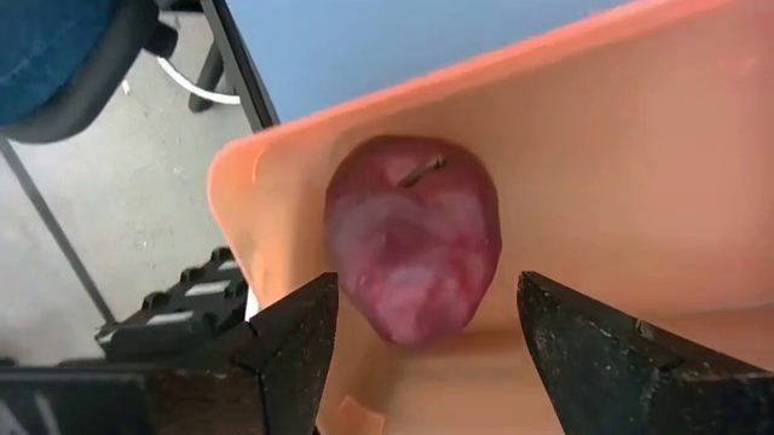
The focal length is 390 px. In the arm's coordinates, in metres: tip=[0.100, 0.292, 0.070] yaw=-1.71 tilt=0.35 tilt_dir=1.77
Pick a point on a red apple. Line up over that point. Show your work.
Red apple: pixel (411, 243)
Spot straight below the gripper: (449, 232)
Offset right in the image ≈ -0.013 m
Offset up in the image ≈ -0.004 m
Image right, in the arm's axes = (cos(yaw), sin(yaw)) = (cos(-1.71), sin(-1.71)) = (-0.139, -0.990)
Image up, in the arm's axes = (-sin(yaw), cos(yaw)) = (0.990, -0.139)
Move = offset right × image right + offset up × image up = -0.013 × (-0.139, -0.990) + (-0.004) × (0.990, -0.139) = (-0.002, 0.013) m
Target = tip + move = (0.100, 0.292) + (-0.002, 0.013) = (0.098, 0.305) m
Length of the move = √((-0.002)² + 0.013²) = 0.013 m
Lined up to begin with (within 0.02 m)? 0.013 < 0.02, so yes
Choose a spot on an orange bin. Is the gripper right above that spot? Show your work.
Orange bin: pixel (605, 158)
Spot straight below the gripper: (449, 232)
Offset right in the image ≈ 0.050 m
Offset up in the image ≈ 0.019 m
Image right, in the arm's axes = (cos(yaw), sin(yaw)) = (cos(-1.71), sin(-1.71)) = (-0.139, -0.990)
Image up, in the arm's axes = (-sin(yaw), cos(yaw)) = (0.990, -0.139)
Move = offset right × image right + offset up × image up = 0.050 × (-0.139, -0.990) + 0.019 × (0.990, -0.139) = (0.012, -0.052) m
Target = tip + move = (0.100, 0.292) + (0.012, -0.052) = (0.112, 0.240) m
Length of the move = √(0.012² + (-0.052)²) = 0.053 m
Lined up (within 0.02 m)? 0.053 ≥ 0.02, so no
